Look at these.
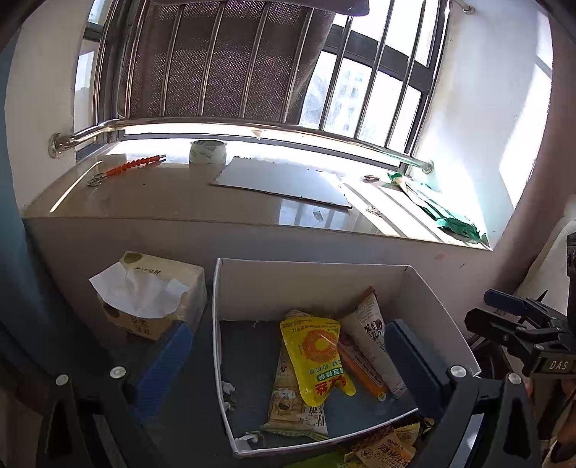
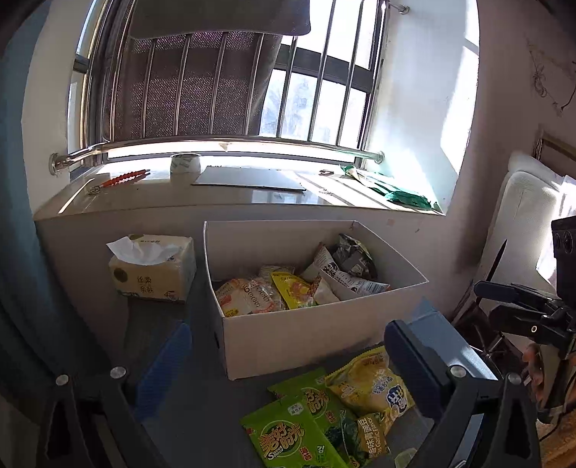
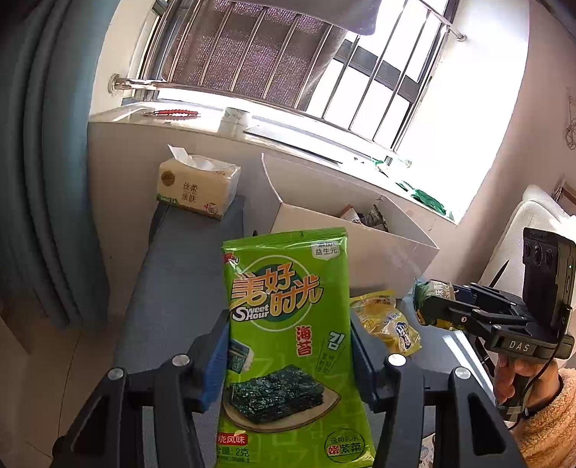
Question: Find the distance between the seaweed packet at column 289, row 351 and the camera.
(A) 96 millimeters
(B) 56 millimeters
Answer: (A)

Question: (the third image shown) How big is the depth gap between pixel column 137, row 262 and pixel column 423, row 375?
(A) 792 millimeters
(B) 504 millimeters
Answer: (B)

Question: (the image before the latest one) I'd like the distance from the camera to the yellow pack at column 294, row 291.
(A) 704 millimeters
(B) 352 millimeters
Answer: (B)

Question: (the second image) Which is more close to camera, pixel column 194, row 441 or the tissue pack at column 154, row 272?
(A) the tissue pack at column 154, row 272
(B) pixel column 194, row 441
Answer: (B)

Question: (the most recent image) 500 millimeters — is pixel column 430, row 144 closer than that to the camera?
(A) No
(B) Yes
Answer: (A)

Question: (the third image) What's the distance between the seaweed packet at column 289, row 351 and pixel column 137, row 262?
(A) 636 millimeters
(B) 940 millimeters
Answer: (A)

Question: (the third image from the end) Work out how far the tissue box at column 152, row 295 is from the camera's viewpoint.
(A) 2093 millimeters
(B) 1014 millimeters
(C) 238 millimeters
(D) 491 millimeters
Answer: (C)

